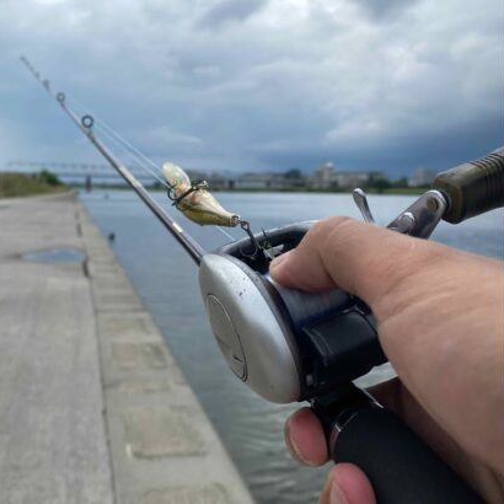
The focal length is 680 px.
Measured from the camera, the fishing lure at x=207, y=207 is 26.4 centimetres away.
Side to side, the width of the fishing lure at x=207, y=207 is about 1.2 centimetres.
